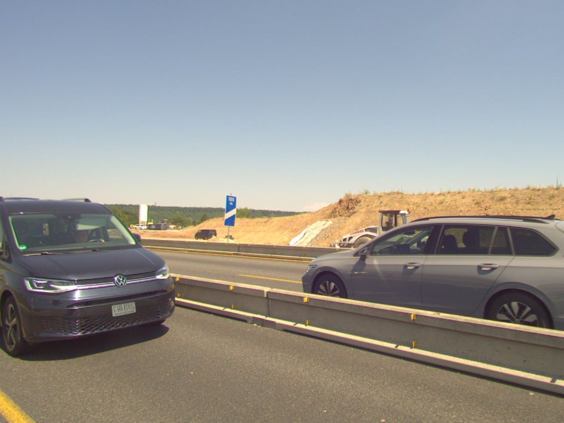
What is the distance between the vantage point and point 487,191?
40.4 metres

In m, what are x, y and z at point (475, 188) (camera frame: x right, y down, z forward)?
(19.68, -2.21, 42.11)

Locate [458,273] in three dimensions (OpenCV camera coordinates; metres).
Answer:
(2.10, 0.71, 4.95)

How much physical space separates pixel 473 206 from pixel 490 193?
2.46 m

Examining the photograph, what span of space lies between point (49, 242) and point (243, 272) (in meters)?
5.27

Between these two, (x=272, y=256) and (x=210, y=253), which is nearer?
(x=272, y=256)

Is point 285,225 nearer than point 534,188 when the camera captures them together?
No

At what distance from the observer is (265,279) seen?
1058 centimetres

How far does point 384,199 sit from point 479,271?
4477 cm

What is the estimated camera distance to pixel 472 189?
4244 cm

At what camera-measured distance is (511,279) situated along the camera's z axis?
4528 mm

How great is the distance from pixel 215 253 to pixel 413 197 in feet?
106

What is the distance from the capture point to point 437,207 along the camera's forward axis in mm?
41536

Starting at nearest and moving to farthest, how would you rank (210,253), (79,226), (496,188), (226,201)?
(79,226) → (210,253) → (226,201) → (496,188)

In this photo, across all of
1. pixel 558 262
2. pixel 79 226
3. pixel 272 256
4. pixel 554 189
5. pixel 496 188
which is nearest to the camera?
pixel 558 262

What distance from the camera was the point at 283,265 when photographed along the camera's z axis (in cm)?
1403

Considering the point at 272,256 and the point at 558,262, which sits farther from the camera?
the point at 272,256

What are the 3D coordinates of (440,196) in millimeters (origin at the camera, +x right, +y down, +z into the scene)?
(16630, -1499, 43602)

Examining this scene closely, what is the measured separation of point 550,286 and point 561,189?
38.6 meters

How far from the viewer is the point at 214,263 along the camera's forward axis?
1499 cm

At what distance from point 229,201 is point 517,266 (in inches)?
692

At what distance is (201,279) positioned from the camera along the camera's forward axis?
10976 millimetres

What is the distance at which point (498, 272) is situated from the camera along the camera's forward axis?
461 centimetres
